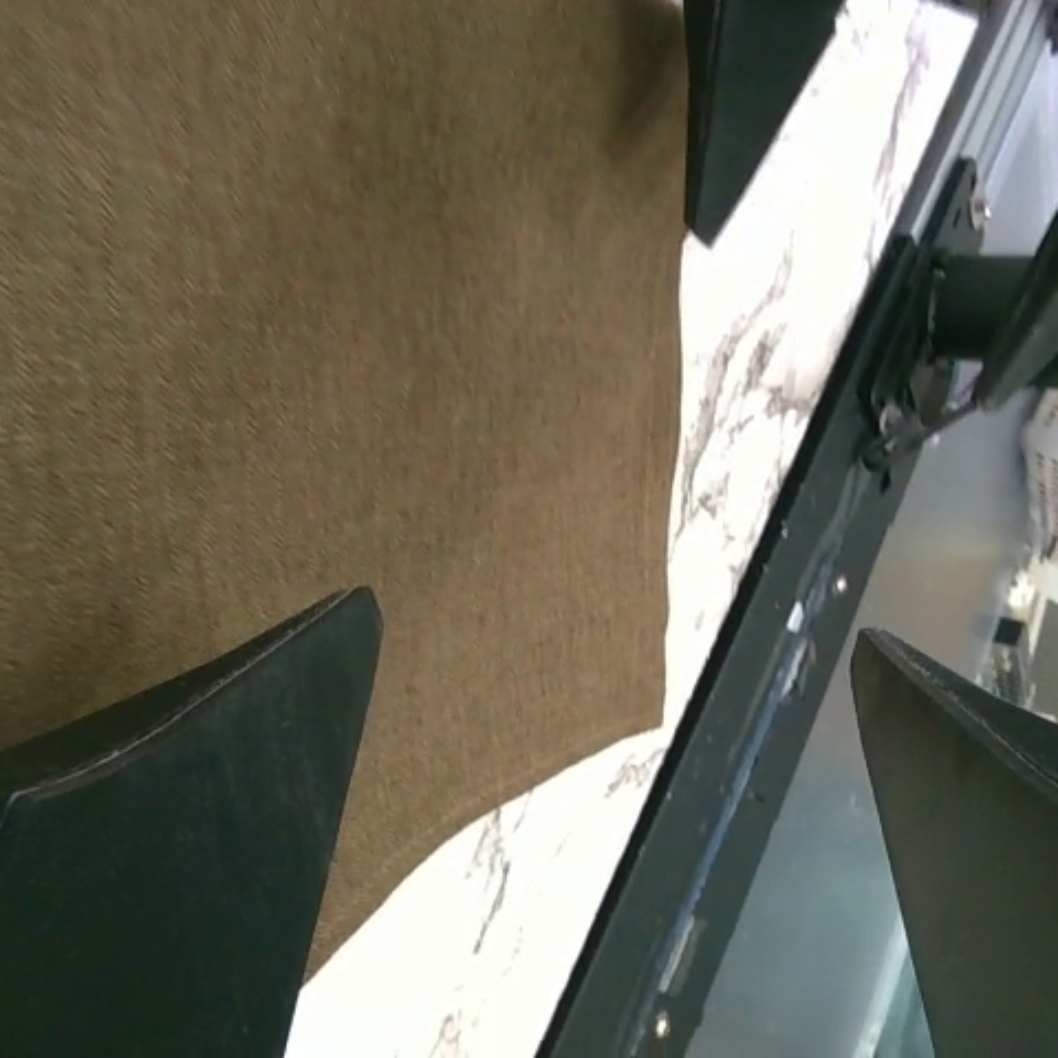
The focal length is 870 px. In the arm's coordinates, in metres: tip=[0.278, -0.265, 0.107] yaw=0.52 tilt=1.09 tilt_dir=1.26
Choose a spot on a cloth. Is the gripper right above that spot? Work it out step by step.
Cloth: pixel (309, 276)
Going straight down, the gripper lands at: (317, 573)
Offset right in the picture ~ 0.003 m
Offset up in the picture ~ 0.065 m
Picture right, in the arm's axes = (cos(yaw), sin(yaw)) = (cos(0.52), sin(0.52)) = (0.868, 0.497)
Picture up, in the arm's axes = (-sin(yaw), cos(yaw)) = (-0.497, 0.868)
Move = offset right * picture right + offset up * picture up = 0.003 * (0.868, 0.497) + 0.065 * (-0.497, 0.868) = (-0.030, 0.058) m
Target = tip + move = (0.278, -0.265) + (-0.030, 0.058) = (0.248, -0.207) m
Distance to move = sqrt((-0.030)**2 + 0.058**2) = 0.065 m
Lined up (within 0.02 m)? 0.065 >= 0.02, so no
